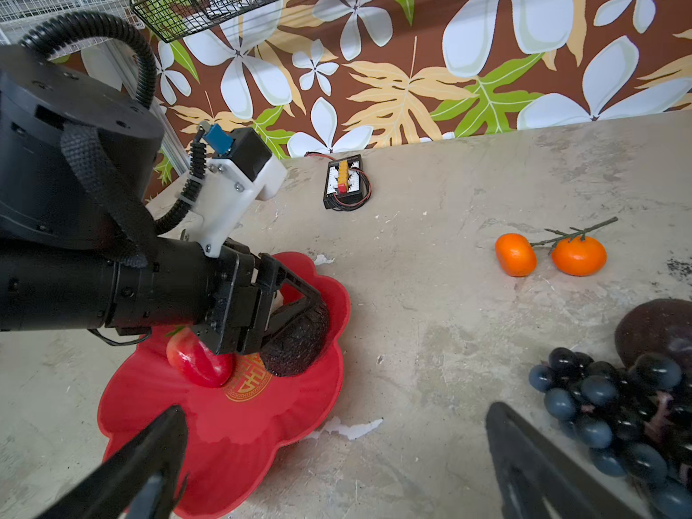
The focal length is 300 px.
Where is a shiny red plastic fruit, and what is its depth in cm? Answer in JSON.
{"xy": [200, 362], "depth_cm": 31.0}
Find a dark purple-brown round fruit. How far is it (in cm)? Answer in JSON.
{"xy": [684, 342], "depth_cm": 18.9}
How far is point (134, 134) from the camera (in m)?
0.129
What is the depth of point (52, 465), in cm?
31.3
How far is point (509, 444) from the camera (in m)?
0.082
